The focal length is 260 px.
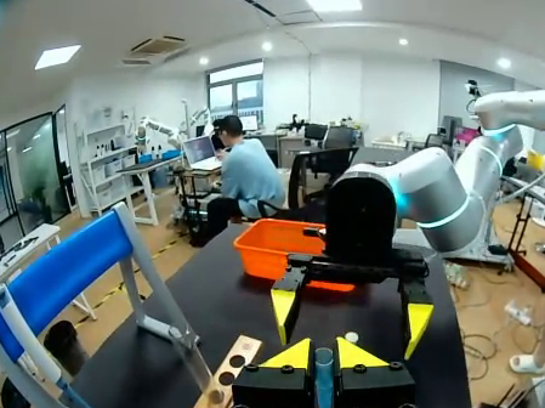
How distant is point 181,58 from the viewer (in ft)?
13.648

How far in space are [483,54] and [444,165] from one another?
14.886ft

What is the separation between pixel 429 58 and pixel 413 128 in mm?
1528

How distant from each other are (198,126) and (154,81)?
89.32 inches

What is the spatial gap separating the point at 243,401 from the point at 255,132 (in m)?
5.270

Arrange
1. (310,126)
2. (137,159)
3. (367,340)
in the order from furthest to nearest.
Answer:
1. (137,159)
2. (310,126)
3. (367,340)

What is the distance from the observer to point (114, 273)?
2064 millimetres

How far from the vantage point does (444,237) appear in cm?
31.5

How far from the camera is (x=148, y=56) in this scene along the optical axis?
358.7 centimetres

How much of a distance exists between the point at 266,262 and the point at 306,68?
5193mm

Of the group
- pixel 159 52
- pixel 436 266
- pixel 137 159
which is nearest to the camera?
pixel 436 266

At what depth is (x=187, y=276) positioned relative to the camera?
2.053ft

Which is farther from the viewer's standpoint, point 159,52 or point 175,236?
point 159,52

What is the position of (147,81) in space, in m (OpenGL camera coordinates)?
(-2.638, 2.542, -4.414)

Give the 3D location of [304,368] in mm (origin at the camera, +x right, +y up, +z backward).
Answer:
(9, -59, -79)

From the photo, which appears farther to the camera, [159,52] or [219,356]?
[159,52]

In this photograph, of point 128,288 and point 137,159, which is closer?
point 128,288

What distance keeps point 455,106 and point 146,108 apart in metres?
6.013

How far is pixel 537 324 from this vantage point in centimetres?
88.4

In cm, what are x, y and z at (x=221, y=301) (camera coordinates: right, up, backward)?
(-11.7, -20.6, -52.6)

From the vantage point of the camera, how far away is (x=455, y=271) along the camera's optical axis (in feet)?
5.076

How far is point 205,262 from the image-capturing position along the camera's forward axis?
68.0cm

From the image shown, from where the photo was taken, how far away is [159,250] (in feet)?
7.953
